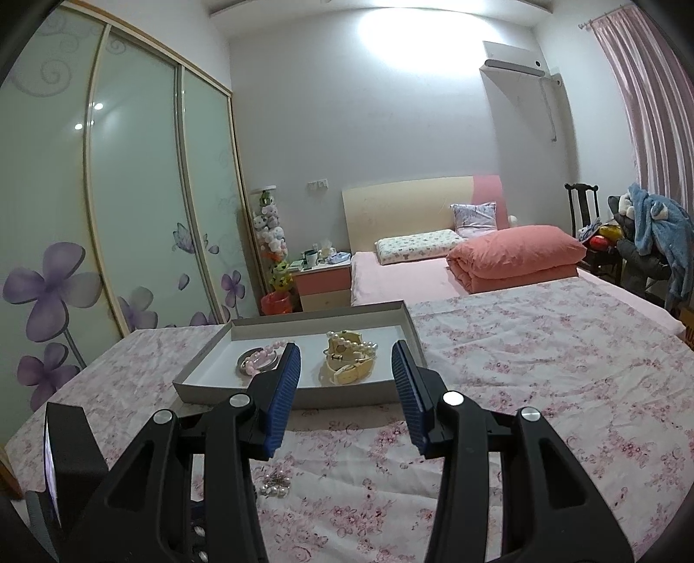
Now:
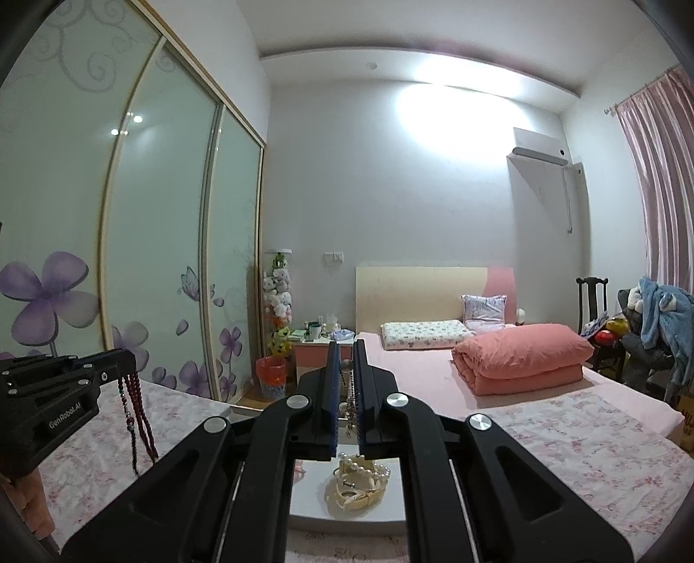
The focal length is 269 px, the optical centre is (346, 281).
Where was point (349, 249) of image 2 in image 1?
[332, 174]
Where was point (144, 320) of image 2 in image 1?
[146, 283]
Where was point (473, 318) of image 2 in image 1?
[464, 226]
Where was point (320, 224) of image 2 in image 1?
[299, 156]
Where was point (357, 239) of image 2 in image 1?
[338, 163]
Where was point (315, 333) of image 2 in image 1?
[312, 261]
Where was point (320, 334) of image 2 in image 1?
[317, 261]
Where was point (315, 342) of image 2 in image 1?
[314, 269]
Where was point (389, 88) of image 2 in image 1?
[348, 17]
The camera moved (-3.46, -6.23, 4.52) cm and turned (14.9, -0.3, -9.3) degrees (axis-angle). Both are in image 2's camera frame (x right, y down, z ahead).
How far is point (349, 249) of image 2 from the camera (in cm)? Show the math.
In image 1: (332, 174)
Lens distortion: small
Corrected for the turn = (332, 174) rotated by (-14.9, 0.3, 9.3) degrees = (345, 248)
Shift in x = 345 − 349 = -4 px, too small to triangulate
Depth by eye ≈ 234.0 cm
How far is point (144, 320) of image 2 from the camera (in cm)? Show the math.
In image 1: (146, 283)
Lens distortion: too large to triangulate
Depth by eye ≈ 99.7 cm
